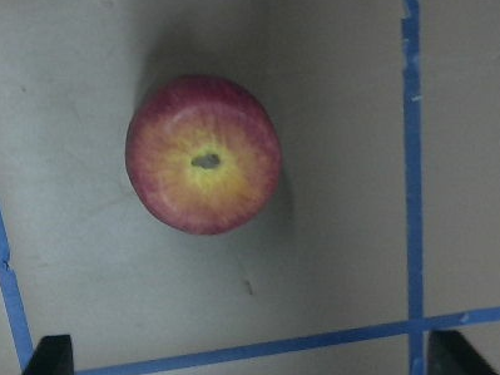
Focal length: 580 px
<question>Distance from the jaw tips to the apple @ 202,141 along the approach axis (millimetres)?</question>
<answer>Approx. 101 mm.</answer>
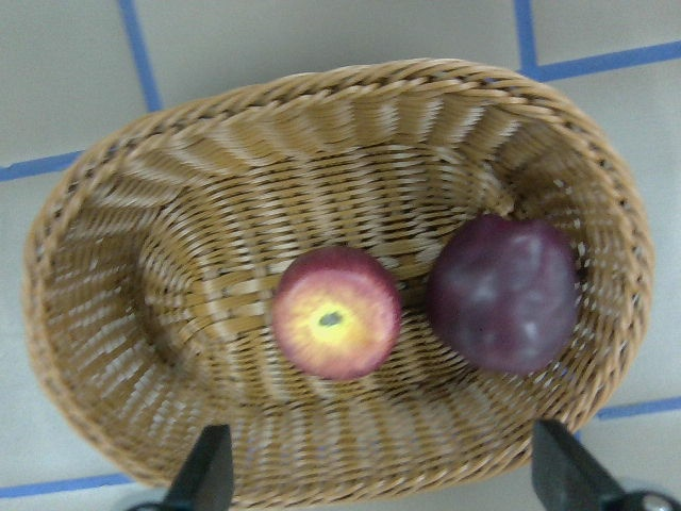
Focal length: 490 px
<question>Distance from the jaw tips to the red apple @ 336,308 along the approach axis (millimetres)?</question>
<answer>Approx. 96 mm.</answer>
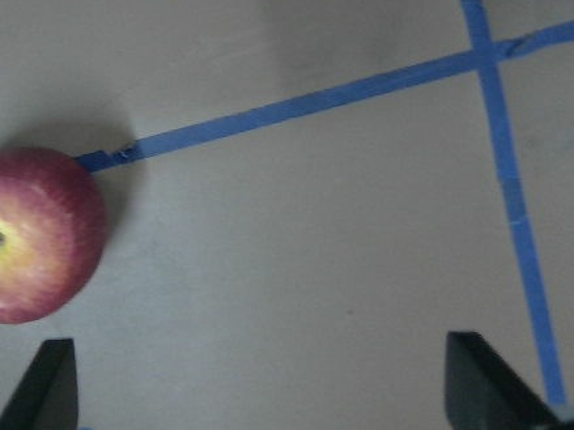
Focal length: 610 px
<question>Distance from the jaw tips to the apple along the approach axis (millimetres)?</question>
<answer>Approx. 84 mm.</answer>
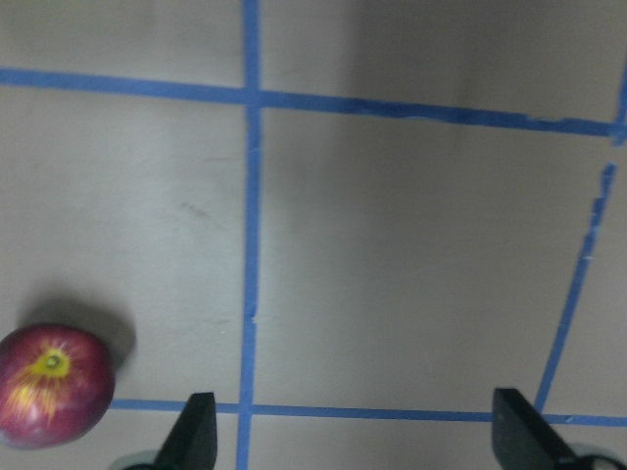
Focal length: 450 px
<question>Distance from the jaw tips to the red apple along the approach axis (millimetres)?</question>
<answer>Approx. 107 mm.</answer>
